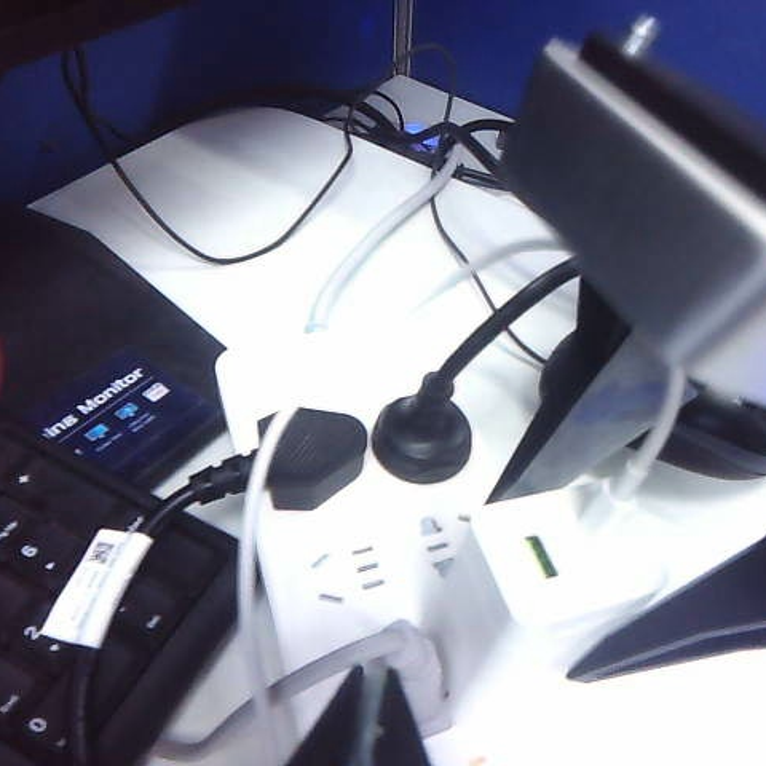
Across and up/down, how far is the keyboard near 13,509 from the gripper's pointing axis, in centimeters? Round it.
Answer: left: 14 cm / down: 8 cm
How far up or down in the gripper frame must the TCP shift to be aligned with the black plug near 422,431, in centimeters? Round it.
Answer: down: 6 cm
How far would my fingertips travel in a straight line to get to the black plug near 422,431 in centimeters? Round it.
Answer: about 17 cm
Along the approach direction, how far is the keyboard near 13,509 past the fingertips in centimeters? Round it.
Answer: about 13 cm
